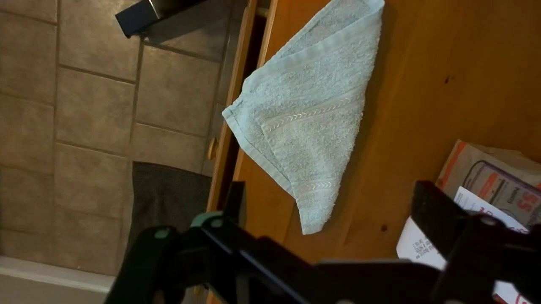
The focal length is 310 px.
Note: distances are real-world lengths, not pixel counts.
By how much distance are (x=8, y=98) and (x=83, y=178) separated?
0.433 m

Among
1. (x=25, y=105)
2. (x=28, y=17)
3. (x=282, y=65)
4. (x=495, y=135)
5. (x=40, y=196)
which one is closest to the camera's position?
(x=282, y=65)

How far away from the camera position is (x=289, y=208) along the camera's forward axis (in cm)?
41.3

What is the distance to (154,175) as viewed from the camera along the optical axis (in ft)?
4.490

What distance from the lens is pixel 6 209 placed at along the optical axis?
144.2 cm

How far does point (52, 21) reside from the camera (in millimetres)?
1186

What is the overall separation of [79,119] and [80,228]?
20.87 inches

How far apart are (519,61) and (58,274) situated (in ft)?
6.155

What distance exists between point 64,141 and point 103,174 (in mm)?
207

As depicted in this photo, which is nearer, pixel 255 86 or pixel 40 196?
pixel 255 86

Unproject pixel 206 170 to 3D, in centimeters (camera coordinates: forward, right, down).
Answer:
(136.8, -29.2, 7.4)

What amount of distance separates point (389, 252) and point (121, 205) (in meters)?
1.316

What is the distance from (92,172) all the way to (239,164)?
124.2 cm

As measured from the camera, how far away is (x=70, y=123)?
131.1cm

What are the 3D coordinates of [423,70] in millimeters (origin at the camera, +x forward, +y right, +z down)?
(360, 175, -96)

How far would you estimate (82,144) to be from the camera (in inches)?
52.70

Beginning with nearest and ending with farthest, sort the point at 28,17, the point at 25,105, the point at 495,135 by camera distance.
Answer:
the point at 495,135
the point at 28,17
the point at 25,105

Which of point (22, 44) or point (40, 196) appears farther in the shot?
point (40, 196)

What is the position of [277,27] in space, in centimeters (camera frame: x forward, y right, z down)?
(34.5, 0.5, -14.1)

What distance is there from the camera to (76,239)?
148.2 cm

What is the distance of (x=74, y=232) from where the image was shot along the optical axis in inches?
57.86

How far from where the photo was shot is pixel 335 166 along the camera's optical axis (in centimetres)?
38.9

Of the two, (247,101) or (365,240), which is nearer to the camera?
(247,101)
